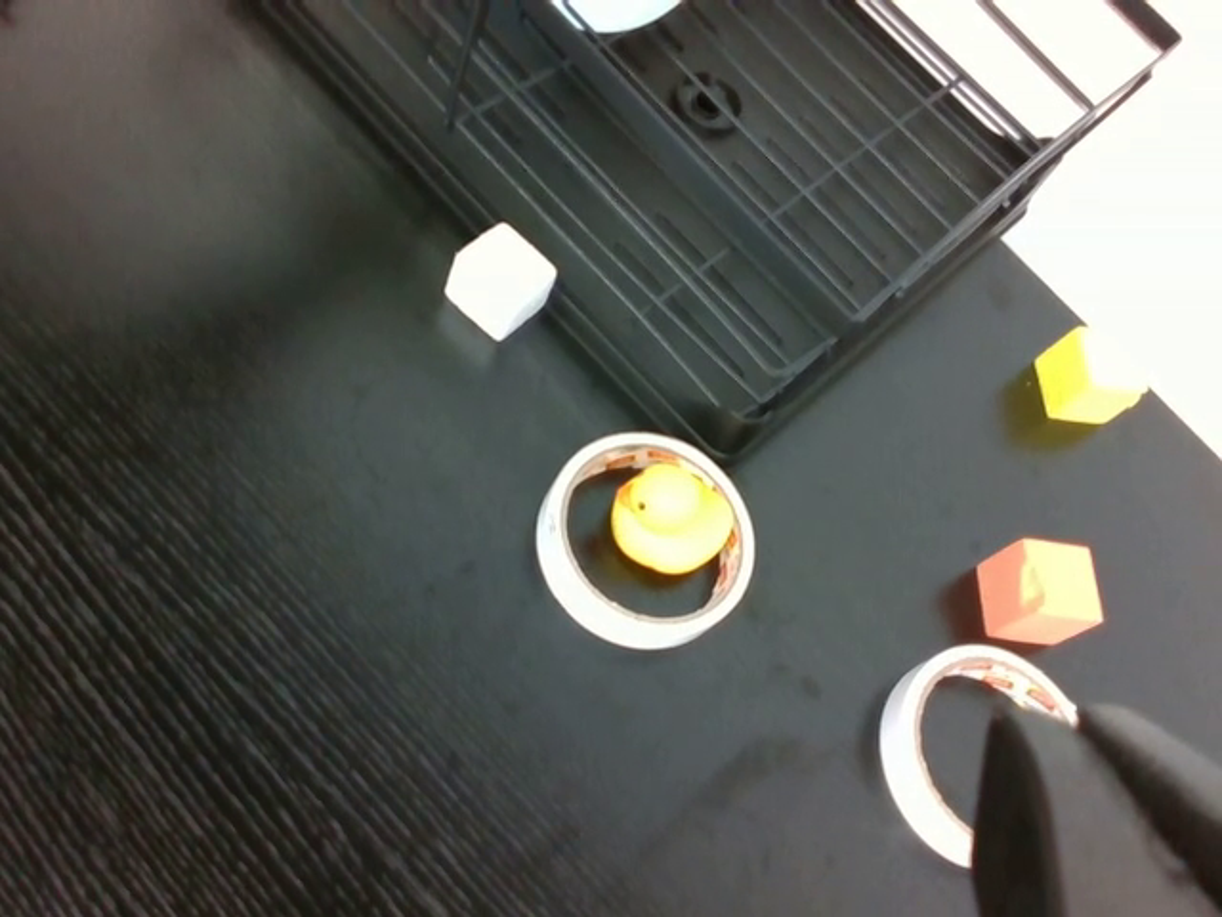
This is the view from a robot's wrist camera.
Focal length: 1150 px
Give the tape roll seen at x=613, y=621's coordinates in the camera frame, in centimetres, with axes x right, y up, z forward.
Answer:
(0.3, -5.6, 46.9)
